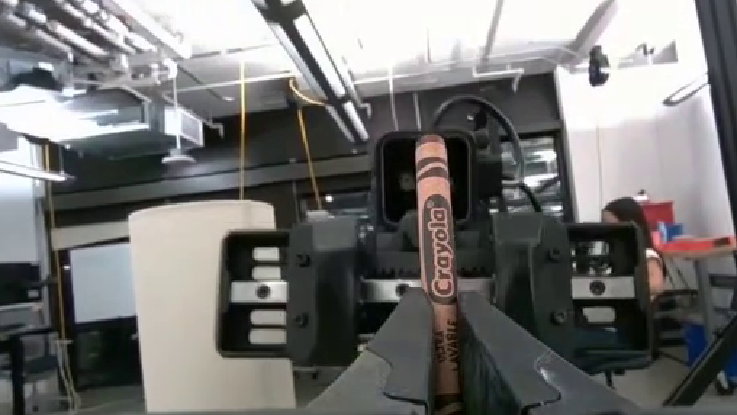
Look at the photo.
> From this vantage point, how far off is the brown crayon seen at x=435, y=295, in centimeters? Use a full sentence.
From where the picture was taken, the brown crayon seen at x=435, y=295 is about 10.1 cm away.
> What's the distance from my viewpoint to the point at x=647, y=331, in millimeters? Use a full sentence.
From the viewpoint of this photo, the point at x=647, y=331 is 205 mm away.
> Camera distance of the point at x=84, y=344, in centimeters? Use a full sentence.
Relative to the camera, the point at x=84, y=344 sits at a depth of 390.6 cm.
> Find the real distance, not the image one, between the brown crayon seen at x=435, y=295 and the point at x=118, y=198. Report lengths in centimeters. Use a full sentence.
distance from the brown crayon seen at x=435, y=295 to the point at x=118, y=198 is roughly 436.2 cm
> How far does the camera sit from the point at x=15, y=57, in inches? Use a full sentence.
The depth of the point at x=15, y=57 is 113.9 in.
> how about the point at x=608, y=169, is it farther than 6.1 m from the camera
no
